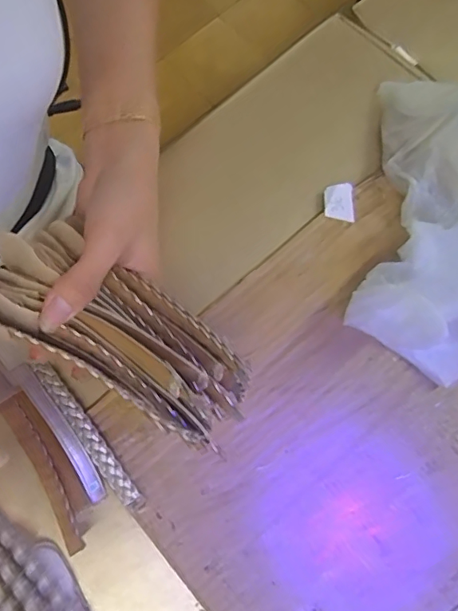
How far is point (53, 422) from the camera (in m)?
0.324
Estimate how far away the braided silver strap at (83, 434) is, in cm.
33.0
